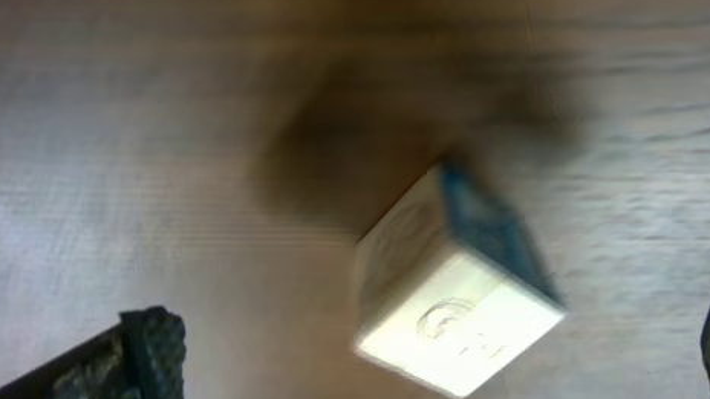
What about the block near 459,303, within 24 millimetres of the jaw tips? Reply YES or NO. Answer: YES.
